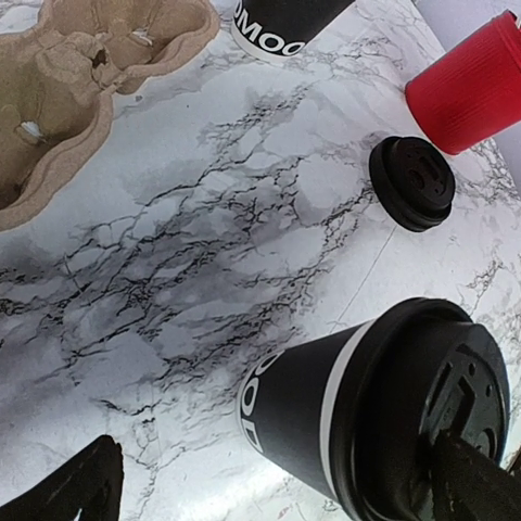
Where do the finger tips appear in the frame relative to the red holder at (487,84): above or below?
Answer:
below
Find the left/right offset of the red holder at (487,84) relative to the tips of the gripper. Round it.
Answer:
8in right
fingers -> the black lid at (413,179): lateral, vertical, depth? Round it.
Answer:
5in right, 1in up and 9in forward
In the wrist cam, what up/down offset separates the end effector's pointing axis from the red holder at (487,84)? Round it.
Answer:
5in up
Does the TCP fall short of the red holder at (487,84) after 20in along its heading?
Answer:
no
